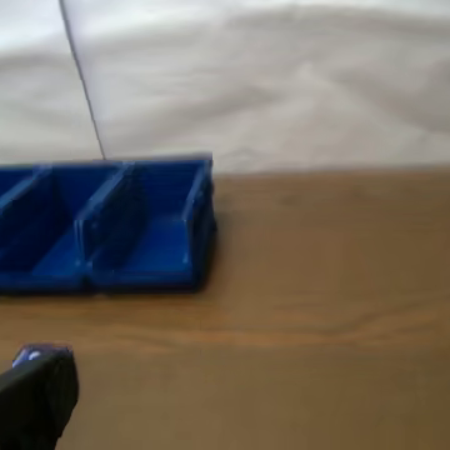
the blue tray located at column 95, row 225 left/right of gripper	Left.
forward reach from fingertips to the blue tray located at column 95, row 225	25 cm.
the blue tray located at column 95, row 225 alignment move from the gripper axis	Left 16 cm, then down 10 cm.
